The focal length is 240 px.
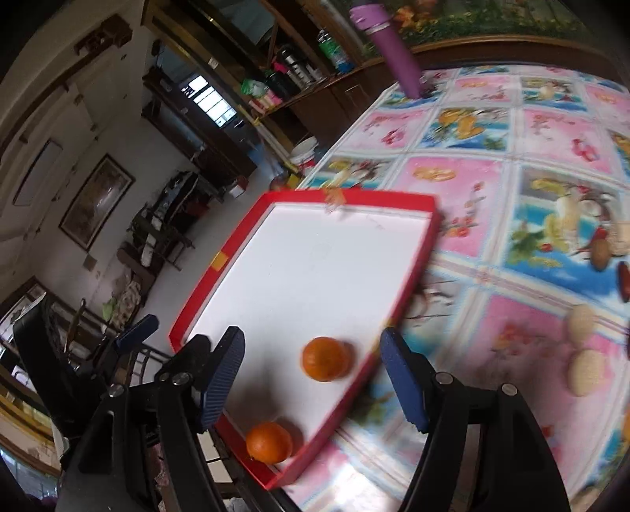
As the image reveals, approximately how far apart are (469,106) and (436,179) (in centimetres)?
19.0

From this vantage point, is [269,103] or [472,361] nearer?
[472,361]

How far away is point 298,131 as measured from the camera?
76.88 inches

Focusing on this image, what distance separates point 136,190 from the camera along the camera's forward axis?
363.8 cm

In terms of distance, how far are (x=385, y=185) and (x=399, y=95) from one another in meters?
0.312

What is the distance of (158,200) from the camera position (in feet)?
11.326

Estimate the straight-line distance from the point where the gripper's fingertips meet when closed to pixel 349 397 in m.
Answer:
0.054

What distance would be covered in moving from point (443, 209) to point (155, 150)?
5258 millimetres

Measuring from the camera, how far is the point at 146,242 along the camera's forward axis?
2.761m

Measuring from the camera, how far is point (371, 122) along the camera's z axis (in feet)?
1.246

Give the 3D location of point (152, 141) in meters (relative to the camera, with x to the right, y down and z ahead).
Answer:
(-3.163, -2.479, 3.587)

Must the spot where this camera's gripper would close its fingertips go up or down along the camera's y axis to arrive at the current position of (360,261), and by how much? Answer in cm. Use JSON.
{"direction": "up", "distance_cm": 4.1}

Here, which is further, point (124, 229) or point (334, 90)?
point (124, 229)

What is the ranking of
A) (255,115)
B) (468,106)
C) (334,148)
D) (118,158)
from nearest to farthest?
(468,106) < (334,148) < (255,115) < (118,158)

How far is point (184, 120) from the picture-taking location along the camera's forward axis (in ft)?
8.987

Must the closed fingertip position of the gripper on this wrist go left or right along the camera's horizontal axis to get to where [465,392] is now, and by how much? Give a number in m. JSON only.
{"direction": "right", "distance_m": 0.054}

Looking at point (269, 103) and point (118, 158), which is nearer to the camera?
point (269, 103)

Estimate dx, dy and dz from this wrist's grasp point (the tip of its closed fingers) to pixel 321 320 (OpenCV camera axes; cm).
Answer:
(0.7, 1.0, 7.5)

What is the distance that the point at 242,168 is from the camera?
11.129 feet

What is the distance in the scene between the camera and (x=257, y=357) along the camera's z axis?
0.719 ft

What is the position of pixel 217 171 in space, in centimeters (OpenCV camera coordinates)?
(-158.4, -158.8, 363.6)

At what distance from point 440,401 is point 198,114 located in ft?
12.788

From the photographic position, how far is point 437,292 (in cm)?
16.3

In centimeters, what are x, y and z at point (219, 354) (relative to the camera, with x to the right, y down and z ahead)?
(-3.7, 3.5, 8.8)

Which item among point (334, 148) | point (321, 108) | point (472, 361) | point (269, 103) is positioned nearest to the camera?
point (472, 361)

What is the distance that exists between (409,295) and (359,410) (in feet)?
0.294

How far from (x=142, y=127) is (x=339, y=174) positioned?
525.1 centimetres
